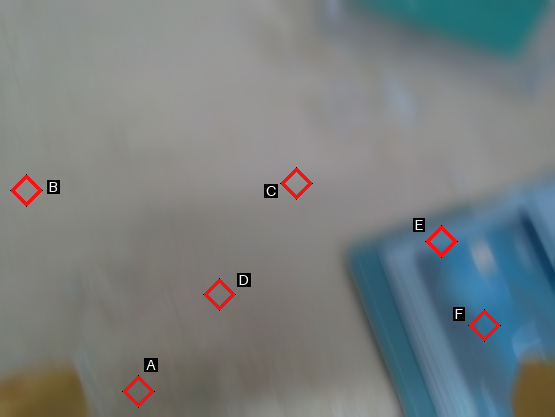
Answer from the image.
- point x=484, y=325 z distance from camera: 0.16 m
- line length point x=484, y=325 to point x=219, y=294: 0.10 m
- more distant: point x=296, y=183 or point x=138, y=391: point x=296, y=183
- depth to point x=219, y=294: 0.17 m
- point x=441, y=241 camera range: 0.17 m
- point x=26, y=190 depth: 0.17 m
